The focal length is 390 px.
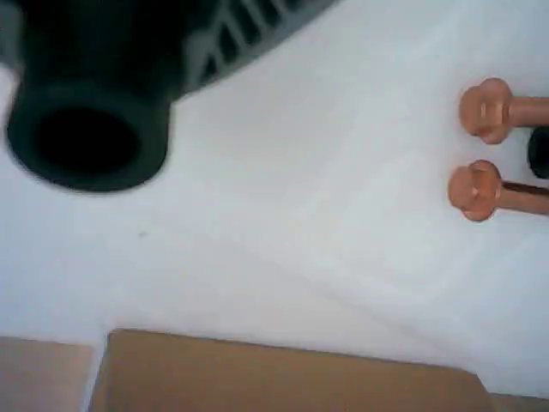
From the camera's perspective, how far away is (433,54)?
0.491ft

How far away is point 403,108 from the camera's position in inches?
6.13

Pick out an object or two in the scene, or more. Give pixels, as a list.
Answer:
- held sleeve (86, 141)

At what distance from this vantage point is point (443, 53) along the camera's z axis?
0.491ft

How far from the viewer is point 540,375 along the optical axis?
7.68 inches
